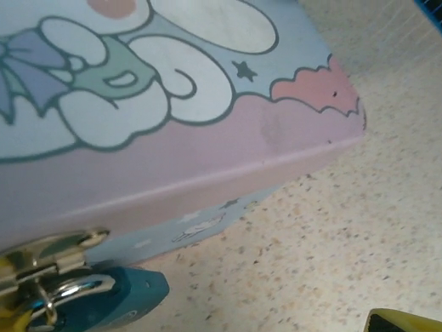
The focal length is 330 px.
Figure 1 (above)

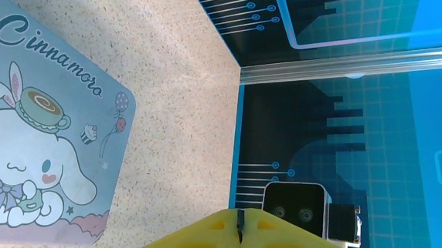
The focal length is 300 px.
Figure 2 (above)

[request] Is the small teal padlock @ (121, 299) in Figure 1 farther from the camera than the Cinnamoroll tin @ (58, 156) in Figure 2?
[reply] no
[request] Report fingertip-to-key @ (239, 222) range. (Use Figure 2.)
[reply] approx. 14 millimeters
